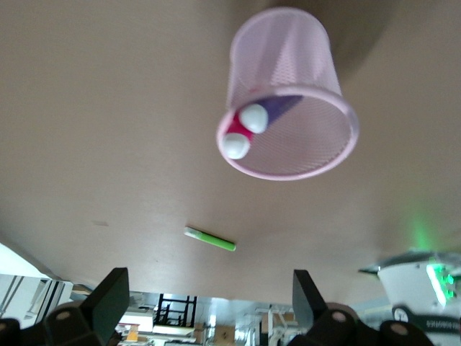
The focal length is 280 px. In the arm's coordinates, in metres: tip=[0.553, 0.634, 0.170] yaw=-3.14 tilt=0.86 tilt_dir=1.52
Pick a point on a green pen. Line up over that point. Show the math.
Green pen: pixel (189, 231)
Going straight down, the gripper lands at: (230, 84)
Offset right in the image ≈ -0.082 m
Offset up in the image ≈ -0.351 m
Image right, in the arm's axes = (cos(yaw), sin(yaw)) = (cos(-3.14), sin(-3.14)) = (-1.000, -0.002)
Image up, in the arm's axes = (-sin(yaw), cos(yaw)) = (0.002, -1.000)
Move = offset right * image right + offset up * image up = -0.082 * (-1.000, -0.002) + (-0.351) * (0.002, -1.000) = (0.081, 0.351) m
New position = tip + move = (0.553, 0.634) + (0.081, 0.351) = (0.634, 0.985) m
Length of the move = sqrt(0.081^2 + 0.351^2) = 0.360 m
Lined up to begin with (within 0.02 m)? 0.360 >= 0.02, so no
